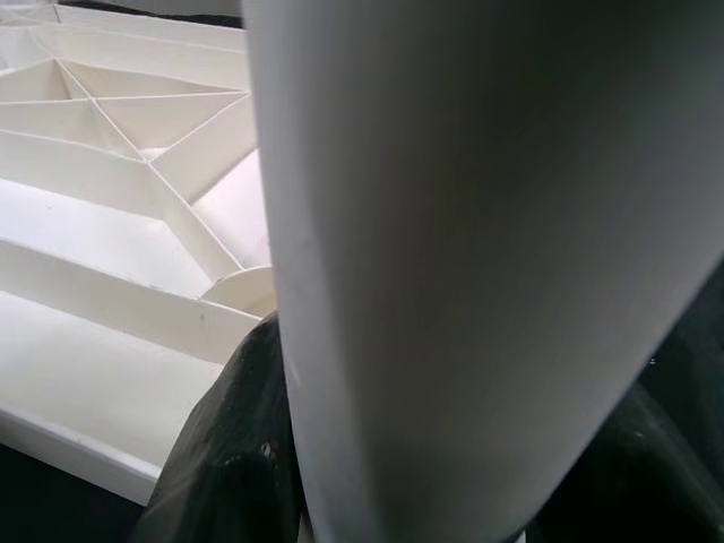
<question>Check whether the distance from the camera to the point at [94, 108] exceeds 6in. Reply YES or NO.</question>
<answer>YES.</answer>
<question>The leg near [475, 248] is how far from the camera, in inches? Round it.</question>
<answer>It's about 2in away.</answer>
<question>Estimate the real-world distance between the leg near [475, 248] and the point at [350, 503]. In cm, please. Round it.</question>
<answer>approx 4cm</answer>
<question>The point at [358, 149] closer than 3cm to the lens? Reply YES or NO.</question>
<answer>NO.</answer>
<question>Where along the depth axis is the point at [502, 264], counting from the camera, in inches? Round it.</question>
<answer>The depth is 2in.</answer>
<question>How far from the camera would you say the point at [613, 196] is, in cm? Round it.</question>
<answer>5cm or so.</answer>
